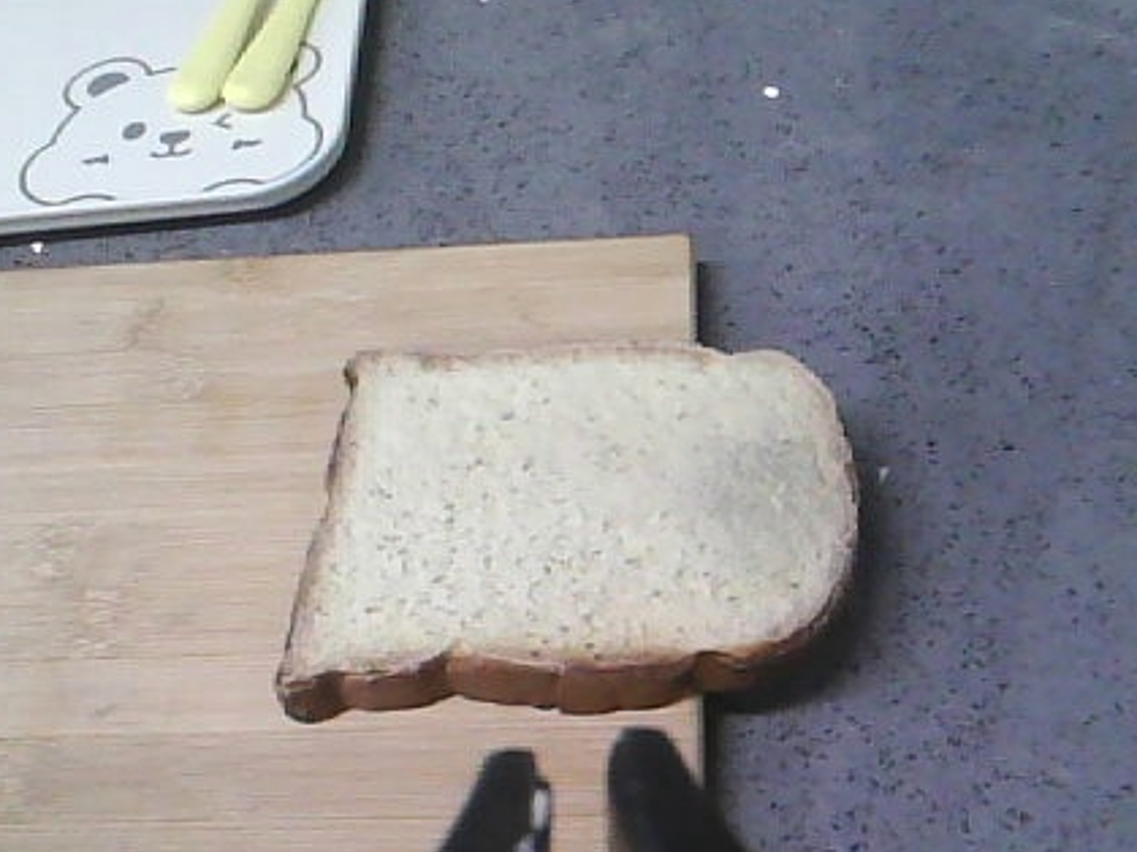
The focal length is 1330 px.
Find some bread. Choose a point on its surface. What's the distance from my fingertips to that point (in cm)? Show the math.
Where the fingertips would meet: pixel (598, 843), depth ≈ 11.7 cm
Bread: pixel (582, 527), depth ≈ 33.5 cm
Ahead = object depth - fingertip depth = 33.5 - 11.7 = 21.8 cm
Right of the fingertips ≈ 0.1 cm
Down from the fingertips ≈ -1.9 cm
Straight-line distance = sqrt(ahead^2 + right^2 + down^2) = sqrt(21.8^2 + 0.1^2 + (-1.9)^2) = 21.9 cm
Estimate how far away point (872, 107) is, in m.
0.481
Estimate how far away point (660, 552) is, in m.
0.327
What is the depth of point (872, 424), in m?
0.387
